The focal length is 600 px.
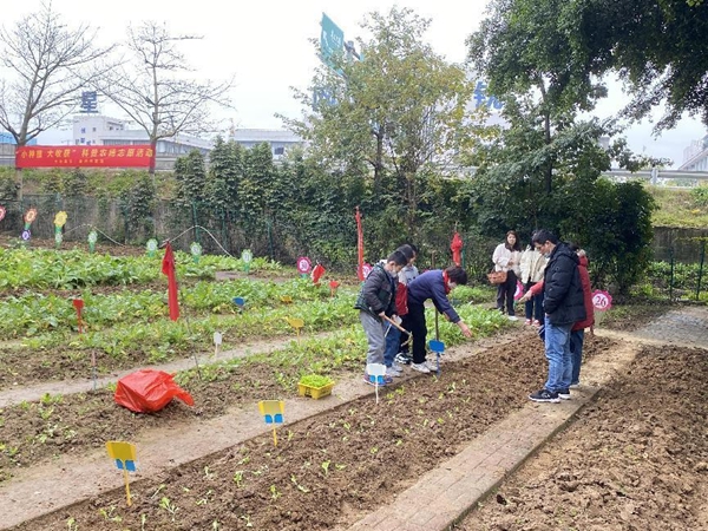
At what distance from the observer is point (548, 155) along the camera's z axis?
1281cm

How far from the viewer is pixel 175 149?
60.8 m

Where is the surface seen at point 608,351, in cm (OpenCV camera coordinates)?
(361, 121, 852)

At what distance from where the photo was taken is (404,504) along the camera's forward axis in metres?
3.71

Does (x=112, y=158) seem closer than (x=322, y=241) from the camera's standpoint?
No

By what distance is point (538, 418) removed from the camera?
18.0 feet

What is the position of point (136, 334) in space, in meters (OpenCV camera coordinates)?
(-2.70, 0.86, 7.44)

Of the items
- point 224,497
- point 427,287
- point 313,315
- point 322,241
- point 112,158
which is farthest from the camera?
point 112,158

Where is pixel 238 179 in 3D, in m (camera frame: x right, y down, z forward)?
(-3.88, -2.89, 20.27)

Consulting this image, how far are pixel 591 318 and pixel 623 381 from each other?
121cm

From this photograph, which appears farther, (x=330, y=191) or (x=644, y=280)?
(x=330, y=191)

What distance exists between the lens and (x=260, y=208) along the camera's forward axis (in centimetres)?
1944

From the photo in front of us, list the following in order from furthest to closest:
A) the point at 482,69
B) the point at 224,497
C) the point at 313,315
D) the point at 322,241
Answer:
the point at 322,241 > the point at 482,69 > the point at 313,315 > the point at 224,497

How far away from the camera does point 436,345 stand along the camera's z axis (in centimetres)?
631

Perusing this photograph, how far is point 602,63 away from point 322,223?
9.65 m

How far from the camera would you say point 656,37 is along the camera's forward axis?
9117 millimetres

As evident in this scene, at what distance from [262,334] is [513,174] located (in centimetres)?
737

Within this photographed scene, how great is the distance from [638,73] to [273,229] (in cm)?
1163

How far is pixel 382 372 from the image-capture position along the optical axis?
209 inches

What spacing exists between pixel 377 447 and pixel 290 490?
3.07ft

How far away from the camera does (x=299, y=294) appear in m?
11.7

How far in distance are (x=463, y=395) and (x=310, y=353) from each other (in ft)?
6.97

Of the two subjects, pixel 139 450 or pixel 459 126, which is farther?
pixel 459 126
